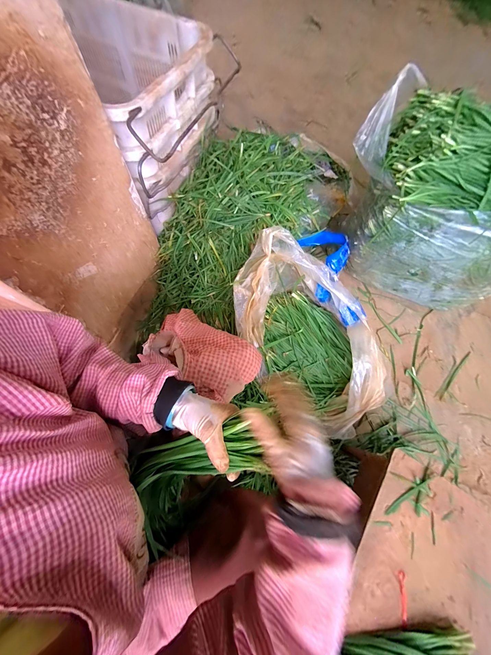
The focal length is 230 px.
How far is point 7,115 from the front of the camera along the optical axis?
31.7 centimetres

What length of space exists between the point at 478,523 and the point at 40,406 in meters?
0.773

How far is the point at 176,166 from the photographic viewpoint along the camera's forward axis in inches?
26.20

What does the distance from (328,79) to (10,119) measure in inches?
70.10

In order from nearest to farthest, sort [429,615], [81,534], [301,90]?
[81,534] → [429,615] → [301,90]

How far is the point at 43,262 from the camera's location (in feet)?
1.396

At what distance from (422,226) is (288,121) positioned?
1088mm

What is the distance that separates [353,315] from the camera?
753 mm

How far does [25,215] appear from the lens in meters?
0.374

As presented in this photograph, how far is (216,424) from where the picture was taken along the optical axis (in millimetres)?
294

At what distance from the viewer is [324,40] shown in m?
1.427

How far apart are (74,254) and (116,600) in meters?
0.543

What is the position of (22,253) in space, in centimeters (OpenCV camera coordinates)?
(-37.6, -12.4, 38.8)

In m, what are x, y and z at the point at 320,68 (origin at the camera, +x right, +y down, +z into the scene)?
(0.450, -1.565, 1.389)

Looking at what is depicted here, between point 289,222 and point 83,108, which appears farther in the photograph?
point 289,222

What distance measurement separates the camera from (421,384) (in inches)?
31.48

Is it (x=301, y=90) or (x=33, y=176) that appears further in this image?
(x=301, y=90)

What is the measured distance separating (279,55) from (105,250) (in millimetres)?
1781

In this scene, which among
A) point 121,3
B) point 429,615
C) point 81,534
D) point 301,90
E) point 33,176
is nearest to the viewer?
point 81,534

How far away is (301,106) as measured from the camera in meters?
1.210

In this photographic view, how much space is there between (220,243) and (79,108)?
0.469 meters

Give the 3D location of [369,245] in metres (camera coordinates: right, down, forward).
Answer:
(0.379, -0.251, 0.706)

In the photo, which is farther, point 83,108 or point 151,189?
point 151,189
